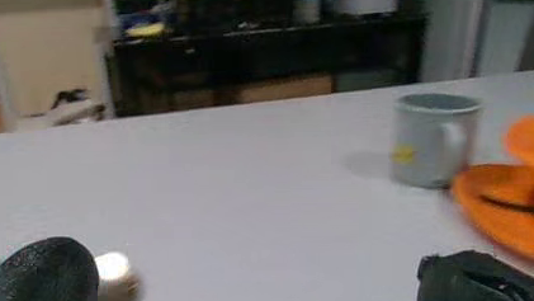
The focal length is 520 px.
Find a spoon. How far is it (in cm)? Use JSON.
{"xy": [121, 282], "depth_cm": 34.5}
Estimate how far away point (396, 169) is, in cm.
51.1
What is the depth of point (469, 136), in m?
0.468
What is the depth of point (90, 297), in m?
0.099
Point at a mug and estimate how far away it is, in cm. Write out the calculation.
Position in the image: (435, 123)
Edges: (396, 137), (473, 144)
Size in pixels = √((473 - 396)² + (144 - 137)²) = 77 px
Physical size ≈ 6.8 cm
Depth = focal length · physical size / size in pixels = 520 · 6.8 / 77 = 45.9 cm
